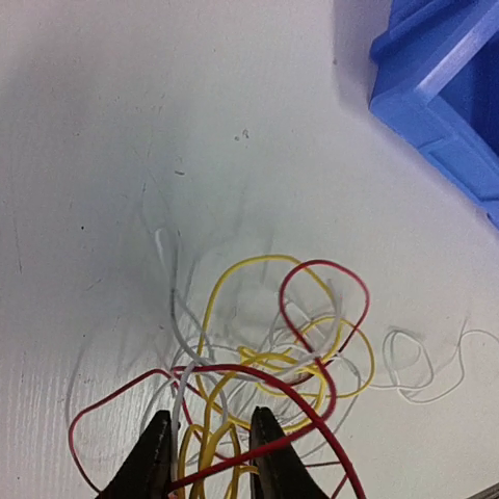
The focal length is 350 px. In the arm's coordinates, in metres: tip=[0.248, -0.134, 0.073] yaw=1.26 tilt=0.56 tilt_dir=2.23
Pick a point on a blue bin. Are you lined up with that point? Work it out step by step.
Blue bin: pixel (465, 88)
Going straight down, the gripper lands at: (162, 357)
Error right in the picture ≈ 0.245 m
Error up in the picture ≈ 0.186 m
Picture right, in the arm's axes = (cos(yaw), sin(yaw)) = (cos(1.26), sin(1.26)) = (0.306, 0.952)
Picture up, in the arm's axes = (-sin(yaw), cos(yaw)) = (-0.952, 0.306)
Move = error right · picture right + error up · picture up = 0.245 · (0.306, 0.952) + 0.186 · (-0.952, 0.306) = (-0.102, 0.290) m
New position = tip + move = (0.248, -0.134) + (-0.102, 0.290) = (0.146, 0.156) m
Length of the move = √((-0.102)² + 0.290²) = 0.307 m
Lined up (within 0.02 m)? 0.307 ≥ 0.02, so no
